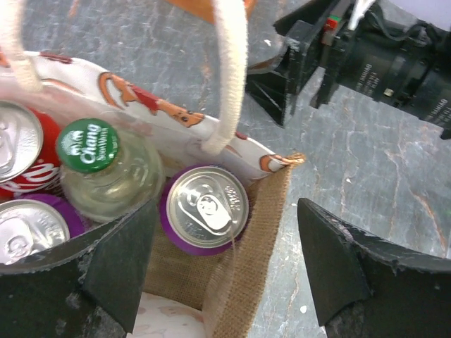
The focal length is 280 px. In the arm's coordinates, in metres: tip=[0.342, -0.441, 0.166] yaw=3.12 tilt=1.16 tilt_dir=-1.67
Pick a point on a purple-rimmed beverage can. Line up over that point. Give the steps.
Purple-rimmed beverage can: pixel (206, 208)
Where the gripper would land: (216, 211)
Offset right in the picture ~ -0.007 m
Offset up in the picture ~ 0.002 m
Picture right, in the arm's axes = (cos(yaw), sin(yaw)) = (cos(3.12), sin(3.12)) = (-1.000, 0.022)
Picture up, in the arm's axes = (-sin(yaw), cos(yaw)) = (-0.022, -1.000)
Move = offset right * picture right + offset up * picture up = -0.007 * (-1.000, 0.022) + 0.002 * (-0.022, -1.000) = (0.007, -0.002) m
Target = tip + move = (0.342, -0.441) + (0.007, -0.002) = (0.349, -0.443) m
Length of the move = sqrt(0.007**2 + (-0.002)**2) = 0.007 m
Lined up before moving (within 0.02 m)? 0.007 < 0.02, so yes
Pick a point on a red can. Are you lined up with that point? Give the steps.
Red can: pixel (17, 151)
Where the gripper would land: (216, 211)
Offset right in the picture ~ -0.124 m
Offset up in the picture ~ 0.034 m
Picture right, in the arm's axes = (cos(yaw), sin(yaw)) = (cos(3.12), sin(3.12)) = (-1.000, 0.022)
Picture up, in the arm's axes = (-sin(yaw), cos(yaw)) = (-0.022, -1.000)
Move = offset right * picture right + offset up * picture up = -0.124 * (-1.000, 0.022) + 0.034 * (-0.022, -1.000) = (0.123, -0.037) m
Target = tip + move = (0.342, -0.441) + (0.123, -0.037) = (0.465, -0.478) m
Length of the move = sqrt(0.123**2 + (-0.037)**2) = 0.128 m
Lined up (within 0.02 m)? 0.128 >= 0.02, so no
